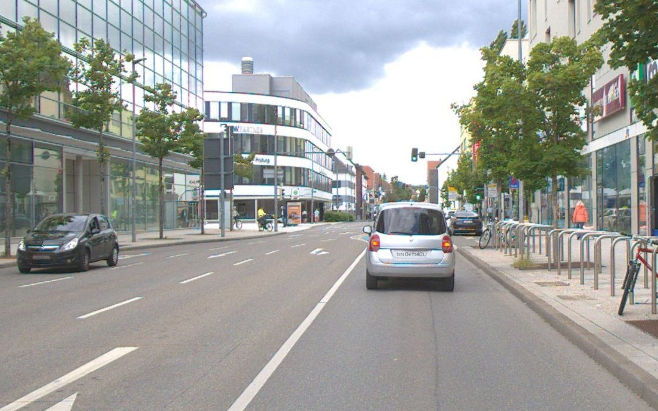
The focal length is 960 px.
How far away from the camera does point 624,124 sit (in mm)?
36285

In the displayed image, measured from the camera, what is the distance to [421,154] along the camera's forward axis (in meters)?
76.2

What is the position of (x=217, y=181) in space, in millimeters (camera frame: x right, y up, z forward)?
(-6273, 1279, 55251)

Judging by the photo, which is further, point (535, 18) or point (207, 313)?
point (535, 18)

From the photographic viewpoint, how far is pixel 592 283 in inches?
686

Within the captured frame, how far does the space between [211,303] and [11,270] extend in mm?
13926

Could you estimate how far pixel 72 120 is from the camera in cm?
4090

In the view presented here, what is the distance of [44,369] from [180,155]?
49619 mm

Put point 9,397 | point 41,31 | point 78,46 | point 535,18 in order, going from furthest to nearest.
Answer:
point 535,18, point 78,46, point 41,31, point 9,397

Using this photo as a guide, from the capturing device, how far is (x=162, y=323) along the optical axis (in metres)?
13.2

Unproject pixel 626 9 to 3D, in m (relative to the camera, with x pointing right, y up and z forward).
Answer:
(3.40, 2.14, 10.75)

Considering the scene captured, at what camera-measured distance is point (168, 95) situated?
50159 millimetres

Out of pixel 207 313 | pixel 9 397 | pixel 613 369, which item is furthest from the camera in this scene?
pixel 207 313

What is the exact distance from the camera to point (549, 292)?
52.5 ft

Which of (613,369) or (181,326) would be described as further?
(181,326)

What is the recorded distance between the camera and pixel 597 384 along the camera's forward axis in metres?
8.47

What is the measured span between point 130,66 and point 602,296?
30181 mm

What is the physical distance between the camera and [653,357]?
9051 millimetres

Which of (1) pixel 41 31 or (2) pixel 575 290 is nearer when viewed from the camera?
(2) pixel 575 290

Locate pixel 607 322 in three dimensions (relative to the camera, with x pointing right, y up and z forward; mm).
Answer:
(3462, -1393, 11739)

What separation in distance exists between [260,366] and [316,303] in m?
6.12

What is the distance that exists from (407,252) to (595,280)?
390 cm

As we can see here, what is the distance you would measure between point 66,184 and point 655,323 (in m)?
39.5
